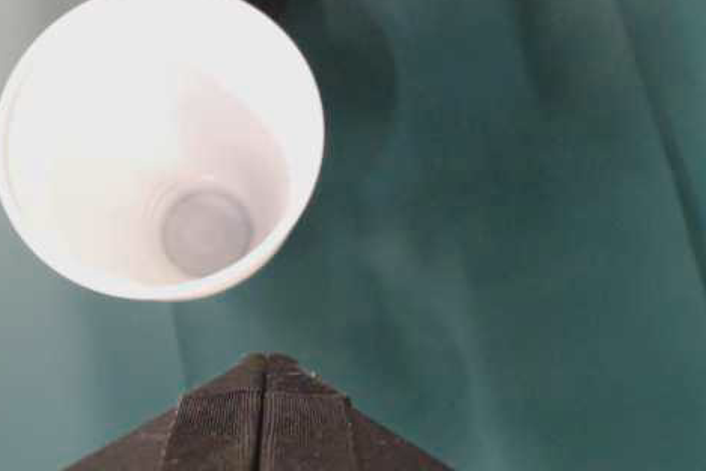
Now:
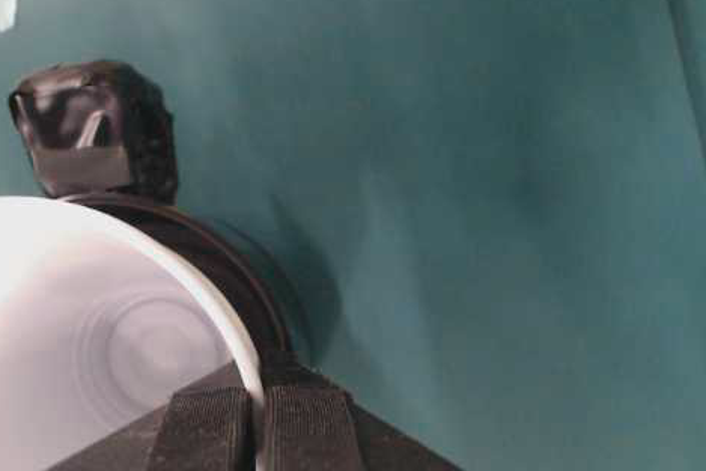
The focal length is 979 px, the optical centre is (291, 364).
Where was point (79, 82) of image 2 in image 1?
out of view
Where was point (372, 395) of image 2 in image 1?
[333, 28]
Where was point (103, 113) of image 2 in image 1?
out of view
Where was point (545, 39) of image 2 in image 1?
out of view
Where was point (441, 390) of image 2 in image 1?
[387, 25]
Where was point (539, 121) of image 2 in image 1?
out of view
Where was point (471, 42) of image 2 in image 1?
out of view
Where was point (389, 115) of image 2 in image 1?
out of view
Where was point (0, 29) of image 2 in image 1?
out of view
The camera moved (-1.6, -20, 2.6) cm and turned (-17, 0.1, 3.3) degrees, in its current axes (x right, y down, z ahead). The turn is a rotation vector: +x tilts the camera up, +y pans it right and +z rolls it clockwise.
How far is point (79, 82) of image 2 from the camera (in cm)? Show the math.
Same point in image 1: out of view, so can't triangulate
Depth ≈ 17.1 cm
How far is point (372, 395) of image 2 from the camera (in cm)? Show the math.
Same point in image 1: (333, 28)
Lens distortion: small
Without the rotation = (333, 28) rotated by (17, -0.1, -3.3) degrees = (306, -348)
Shift in y = -348 − 395 = -743 px
Pixels from centre = -348 − 364 = -712 px
Depth = (focal length × move down − pixels from centre × move ahead) ÷ shift = (979 × (-20) − (-712) × 2.6) ÷ (-743) = (-19580 − (-1851.2)) ÷ (-743) = -17728.8 ÷ (-743) = 23.9 cm
